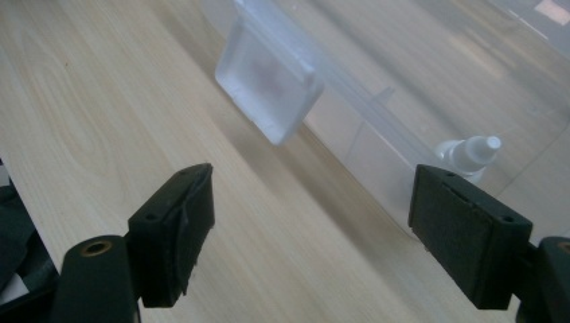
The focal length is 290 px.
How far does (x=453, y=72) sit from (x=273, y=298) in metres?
0.23

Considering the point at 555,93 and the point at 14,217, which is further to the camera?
the point at 14,217

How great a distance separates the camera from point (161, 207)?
71 millimetres

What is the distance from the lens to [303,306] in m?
0.20

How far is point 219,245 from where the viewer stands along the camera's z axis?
0.695 ft

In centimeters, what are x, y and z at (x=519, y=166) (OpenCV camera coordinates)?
(18.1, 0.3, 22.2)

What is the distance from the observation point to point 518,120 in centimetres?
23.2

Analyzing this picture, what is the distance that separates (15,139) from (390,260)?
316 millimetres

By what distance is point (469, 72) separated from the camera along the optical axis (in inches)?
9.67

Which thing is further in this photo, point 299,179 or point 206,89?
point 206,89

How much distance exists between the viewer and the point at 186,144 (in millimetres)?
236

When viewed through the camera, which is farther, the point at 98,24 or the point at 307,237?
the point at 98,24

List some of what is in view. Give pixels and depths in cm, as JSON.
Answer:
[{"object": "small white bottle", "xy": [471, 154], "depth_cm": 14.6}, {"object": "latch", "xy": [269, 88], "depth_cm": 17.6}]

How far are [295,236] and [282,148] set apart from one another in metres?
0.07

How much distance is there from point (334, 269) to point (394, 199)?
0.07 m

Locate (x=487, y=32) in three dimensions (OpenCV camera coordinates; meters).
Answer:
(0.180, -0.114, 0.256)

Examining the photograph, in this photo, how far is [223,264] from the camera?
208 millimetres

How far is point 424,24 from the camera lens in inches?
10.25
